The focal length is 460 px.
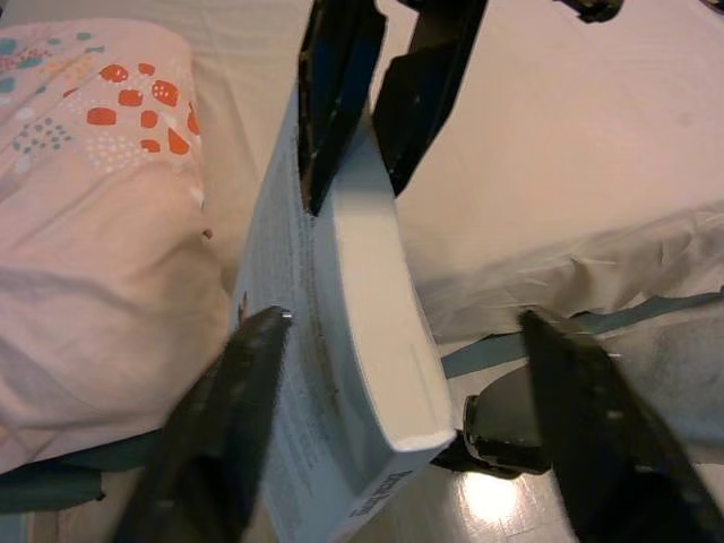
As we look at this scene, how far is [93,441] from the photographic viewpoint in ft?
1.526

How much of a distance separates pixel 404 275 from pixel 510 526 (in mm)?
857

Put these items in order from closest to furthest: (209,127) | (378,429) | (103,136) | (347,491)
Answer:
(378,429) < (347,491) < (103,136) < (209,127)

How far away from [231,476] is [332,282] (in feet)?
0.235

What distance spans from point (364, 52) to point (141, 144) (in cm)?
47.2

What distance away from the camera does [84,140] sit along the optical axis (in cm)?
49.4

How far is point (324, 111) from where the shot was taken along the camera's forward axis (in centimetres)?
13.9

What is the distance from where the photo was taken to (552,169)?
61.6 centimetres

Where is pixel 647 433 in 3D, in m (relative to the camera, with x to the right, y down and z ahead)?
(0.043, 0.025, 0.071)

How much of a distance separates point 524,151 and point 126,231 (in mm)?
496

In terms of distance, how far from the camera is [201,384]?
0.262 feet

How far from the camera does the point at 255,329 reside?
0.311ft

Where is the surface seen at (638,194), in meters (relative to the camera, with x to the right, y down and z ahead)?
(0.354, -0.100, 0.605)

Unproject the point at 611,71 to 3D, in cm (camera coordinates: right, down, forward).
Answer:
(39.1, -31.8, 74.2)

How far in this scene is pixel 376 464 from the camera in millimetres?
115

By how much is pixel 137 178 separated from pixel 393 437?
18.79 inches

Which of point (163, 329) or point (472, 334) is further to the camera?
point (472, 334)

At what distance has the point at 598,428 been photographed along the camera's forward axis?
75 mm

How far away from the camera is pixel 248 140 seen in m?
0.655

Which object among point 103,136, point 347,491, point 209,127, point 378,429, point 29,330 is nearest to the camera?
point 378,429

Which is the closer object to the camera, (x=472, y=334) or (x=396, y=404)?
(x=396, y=404)

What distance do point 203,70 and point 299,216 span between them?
0.682 m

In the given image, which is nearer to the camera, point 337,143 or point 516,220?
point 337,143
